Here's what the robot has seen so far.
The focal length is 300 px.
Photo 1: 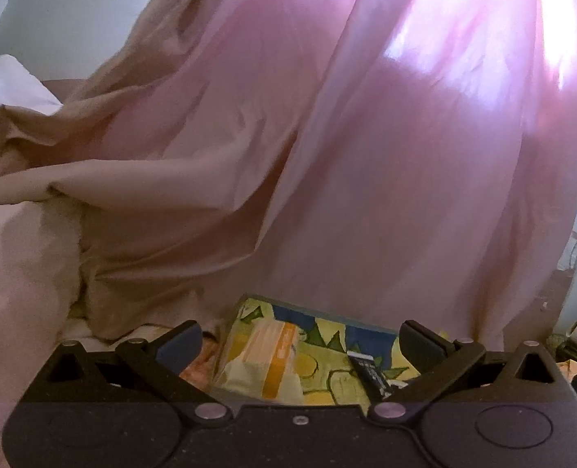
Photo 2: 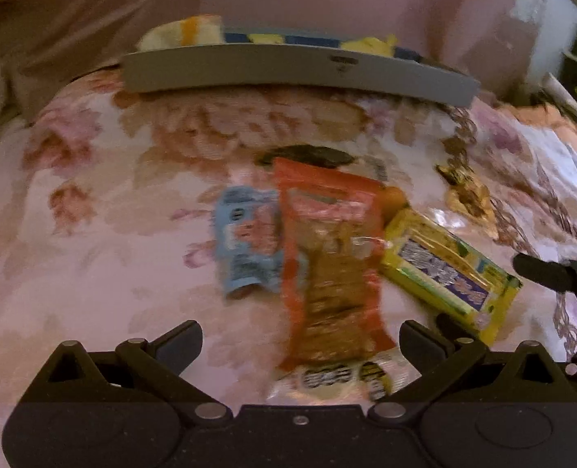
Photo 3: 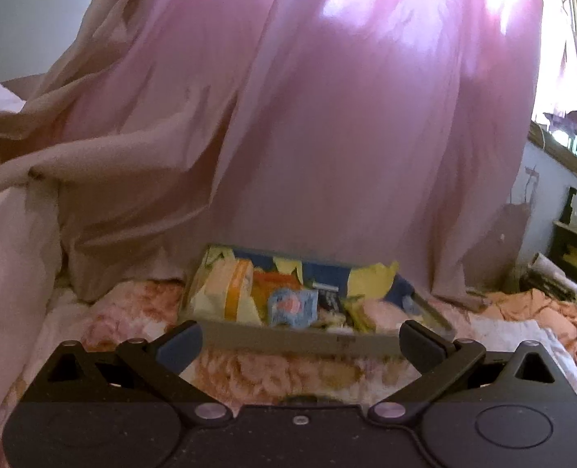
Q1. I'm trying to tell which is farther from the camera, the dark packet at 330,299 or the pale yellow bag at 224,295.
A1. the dark packet

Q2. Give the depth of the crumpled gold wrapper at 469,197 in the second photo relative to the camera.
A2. 10.7 inches

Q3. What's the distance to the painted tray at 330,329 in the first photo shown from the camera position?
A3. 18.8 inches

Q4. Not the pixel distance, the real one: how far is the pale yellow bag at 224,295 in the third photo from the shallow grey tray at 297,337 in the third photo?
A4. 3.5 inches

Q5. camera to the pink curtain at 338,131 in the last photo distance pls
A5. 21.8 inches

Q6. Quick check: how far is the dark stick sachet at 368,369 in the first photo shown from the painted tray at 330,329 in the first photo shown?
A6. 4.6 inches

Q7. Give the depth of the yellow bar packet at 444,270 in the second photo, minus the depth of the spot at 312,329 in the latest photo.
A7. -5.0 inches

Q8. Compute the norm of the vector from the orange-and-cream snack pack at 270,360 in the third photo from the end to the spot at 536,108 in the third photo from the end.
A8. 33.1 inches

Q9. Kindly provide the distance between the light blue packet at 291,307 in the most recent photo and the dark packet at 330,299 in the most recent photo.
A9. 3.9 inches

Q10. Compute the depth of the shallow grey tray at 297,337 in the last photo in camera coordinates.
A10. 12.1 inches

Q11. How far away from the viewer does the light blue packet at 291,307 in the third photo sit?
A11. 14.3 inches

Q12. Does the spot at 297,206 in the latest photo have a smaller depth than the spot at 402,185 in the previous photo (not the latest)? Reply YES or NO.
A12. NO

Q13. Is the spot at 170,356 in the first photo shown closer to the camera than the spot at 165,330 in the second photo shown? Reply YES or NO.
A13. YES

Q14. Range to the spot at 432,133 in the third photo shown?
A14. 22.8 inches

